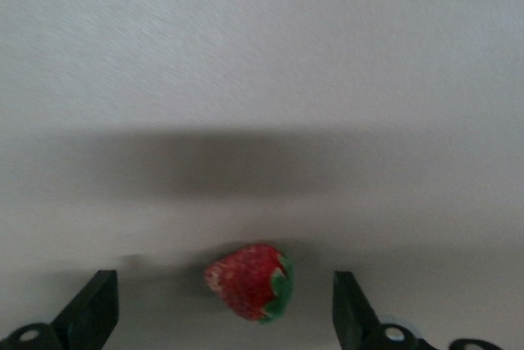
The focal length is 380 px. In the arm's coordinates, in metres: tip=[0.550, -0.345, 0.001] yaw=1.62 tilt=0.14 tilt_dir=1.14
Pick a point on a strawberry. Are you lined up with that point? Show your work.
Strawberry: pixel (251, 279)
Spot straight below the gripper: (225, 280)
Offset right in the picture ~ 0.009 m
Offset up in the picture ~ 0.008 m
Picture right, in the arm's axes = (cos(yaw), sin(yaw)) = (cos(1.62), sin(1.62)) = (-0.049, 0.999)
Picture up, in the arm's axes = (-sin(yaw), cos(yaw)) = (-0.999, -0.049)
Move = offset right * picture right + offset up * picture up = 0.009 * (-0.049, 0.999) + 0.008 * (-0.999, -0.049) = (-0.008, 0.009) m
New position = tip + move = (0.550, -0.345) + (-0.008, 0.009) = (0.542, -0.336) m
Length of the move = sqrt((-0.008)**2 + 0.009**2) = 0.012 m
Lined up (within 0.02 m)? 0.012 < 0.02, so yes
